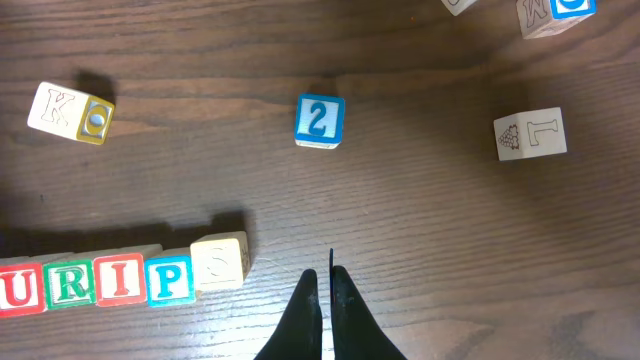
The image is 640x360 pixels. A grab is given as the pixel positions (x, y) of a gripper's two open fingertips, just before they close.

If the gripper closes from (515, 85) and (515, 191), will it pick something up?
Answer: Yes

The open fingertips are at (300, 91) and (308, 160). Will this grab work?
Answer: Yes

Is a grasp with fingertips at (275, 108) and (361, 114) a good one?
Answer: Yes

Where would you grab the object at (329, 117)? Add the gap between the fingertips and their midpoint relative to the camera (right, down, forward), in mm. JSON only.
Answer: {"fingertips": [[280, 123], [354, 127]], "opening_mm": 52, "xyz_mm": [1, -37, 227]}

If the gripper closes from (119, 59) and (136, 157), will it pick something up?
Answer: No

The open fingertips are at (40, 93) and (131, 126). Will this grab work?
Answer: Yes

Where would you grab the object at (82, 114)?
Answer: [[59, 151], [98, 80]]

